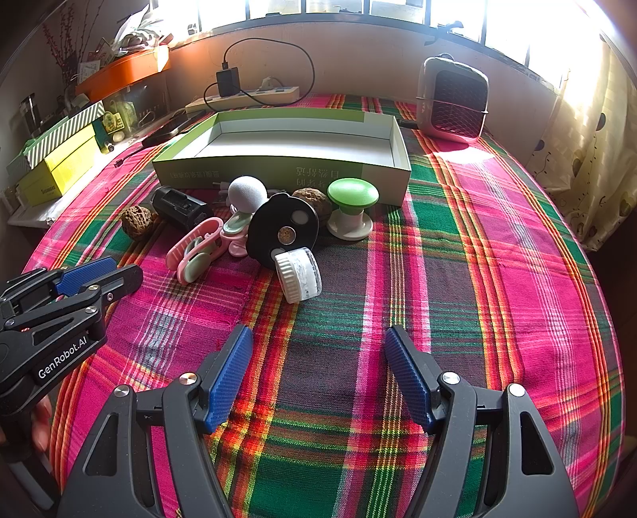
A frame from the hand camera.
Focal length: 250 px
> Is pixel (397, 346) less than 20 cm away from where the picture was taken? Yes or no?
Yes
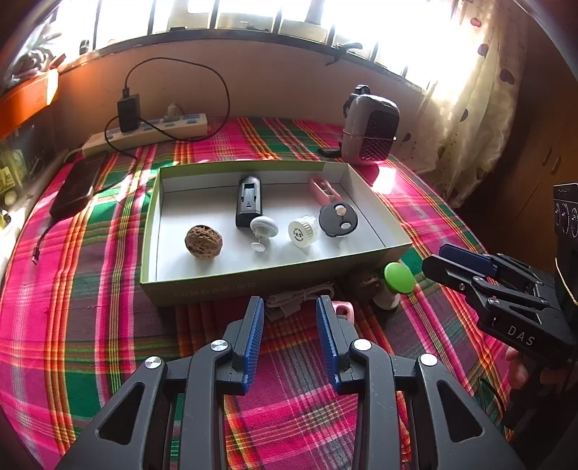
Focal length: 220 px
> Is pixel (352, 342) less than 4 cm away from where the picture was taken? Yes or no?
No
